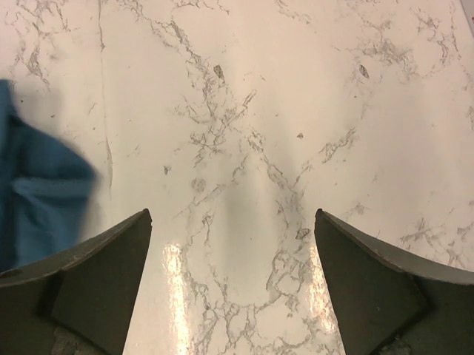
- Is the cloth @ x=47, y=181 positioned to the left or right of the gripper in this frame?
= left
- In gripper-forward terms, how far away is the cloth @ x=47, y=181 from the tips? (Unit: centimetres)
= 8.4
